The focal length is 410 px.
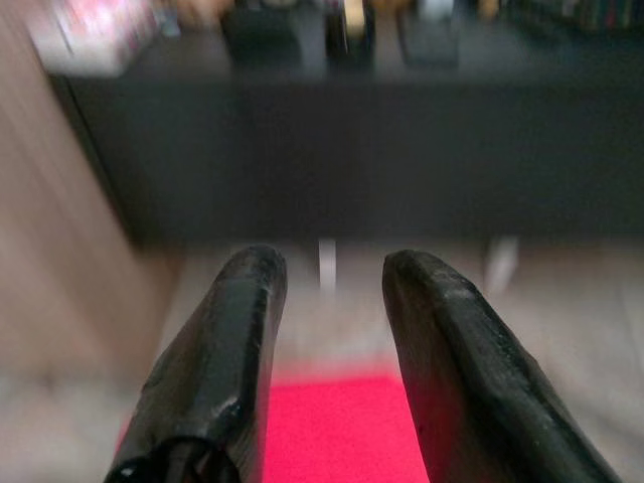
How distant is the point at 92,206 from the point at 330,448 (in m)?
0.484

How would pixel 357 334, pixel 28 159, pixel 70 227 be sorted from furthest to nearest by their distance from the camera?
pixel 357 334 → pixel 70 227 → pixel 28 159

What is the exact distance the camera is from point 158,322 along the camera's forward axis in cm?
81.8

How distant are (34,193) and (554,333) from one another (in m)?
0.964

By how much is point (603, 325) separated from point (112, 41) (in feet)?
3.447

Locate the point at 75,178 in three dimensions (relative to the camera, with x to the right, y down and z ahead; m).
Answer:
(-0.331, -0.081, 0.554)

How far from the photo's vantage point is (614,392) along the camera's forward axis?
78.3 centimetres

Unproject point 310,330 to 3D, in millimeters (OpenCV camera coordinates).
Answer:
(-18, 205, 892)

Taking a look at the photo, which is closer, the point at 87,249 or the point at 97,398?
the point at 87,249

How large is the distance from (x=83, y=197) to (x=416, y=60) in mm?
492

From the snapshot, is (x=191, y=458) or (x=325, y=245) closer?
(x=191, y=458)

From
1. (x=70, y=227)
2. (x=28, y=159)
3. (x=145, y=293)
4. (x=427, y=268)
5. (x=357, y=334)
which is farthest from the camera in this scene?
(x=357, y=334)

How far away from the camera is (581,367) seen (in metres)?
0.814

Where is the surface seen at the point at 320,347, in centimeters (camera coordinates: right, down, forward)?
(0.4, 23.5, 86.4)

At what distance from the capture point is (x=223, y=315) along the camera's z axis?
0.210 feet

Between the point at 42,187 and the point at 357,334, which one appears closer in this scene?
the point at 42,187

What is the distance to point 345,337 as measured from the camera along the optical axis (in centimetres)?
87.9

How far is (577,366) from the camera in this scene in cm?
81.6

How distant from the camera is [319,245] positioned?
793 millimetres

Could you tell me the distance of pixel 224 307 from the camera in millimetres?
66

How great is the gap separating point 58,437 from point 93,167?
1.748 ft

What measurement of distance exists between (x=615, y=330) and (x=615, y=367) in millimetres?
92

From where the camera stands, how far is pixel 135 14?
0.536 meters
